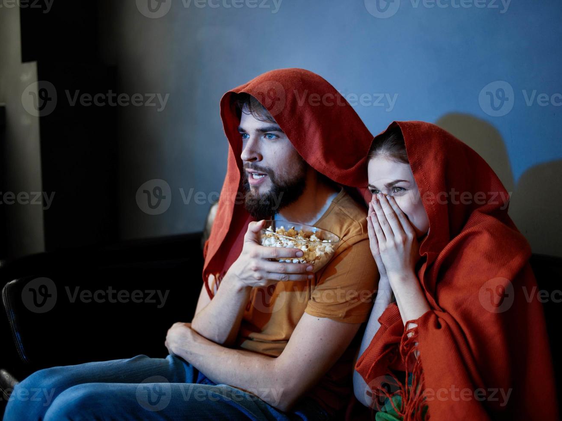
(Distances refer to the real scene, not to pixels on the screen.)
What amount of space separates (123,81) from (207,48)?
75cm

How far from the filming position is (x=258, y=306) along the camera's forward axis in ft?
4.87

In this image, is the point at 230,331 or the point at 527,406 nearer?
the point at 527,406

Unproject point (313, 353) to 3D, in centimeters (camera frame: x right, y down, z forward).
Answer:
(8, 34, 126)

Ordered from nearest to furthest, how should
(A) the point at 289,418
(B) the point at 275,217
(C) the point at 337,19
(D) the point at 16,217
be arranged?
(A) the point at 289,418 < (B) the point at 275,217 < (C) the point at 337,19 < (D) the point at 16,217

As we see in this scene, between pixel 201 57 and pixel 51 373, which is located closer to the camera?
pixel 51 373

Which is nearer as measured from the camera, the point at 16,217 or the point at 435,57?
the point at 435,57

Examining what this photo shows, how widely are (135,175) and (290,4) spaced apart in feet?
4.74

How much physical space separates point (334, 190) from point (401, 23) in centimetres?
71

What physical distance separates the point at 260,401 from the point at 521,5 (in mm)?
1306

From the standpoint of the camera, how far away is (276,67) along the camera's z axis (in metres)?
2.30

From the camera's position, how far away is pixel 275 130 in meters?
1.45

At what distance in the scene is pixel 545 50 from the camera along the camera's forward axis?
4.87 ft

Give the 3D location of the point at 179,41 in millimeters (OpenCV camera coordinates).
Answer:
(-522, -874, 2758)

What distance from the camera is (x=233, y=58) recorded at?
250 centimetres

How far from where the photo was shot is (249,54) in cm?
242

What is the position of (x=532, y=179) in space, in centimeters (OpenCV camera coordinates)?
(74, -9, 155)

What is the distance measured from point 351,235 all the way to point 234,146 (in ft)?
1.66

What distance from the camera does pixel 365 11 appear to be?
1.94m

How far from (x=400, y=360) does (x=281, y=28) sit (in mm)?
1559

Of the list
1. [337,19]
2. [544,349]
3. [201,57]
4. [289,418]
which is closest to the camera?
[544,349]

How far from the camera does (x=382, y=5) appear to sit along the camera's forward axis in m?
1.88

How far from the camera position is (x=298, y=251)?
123cm
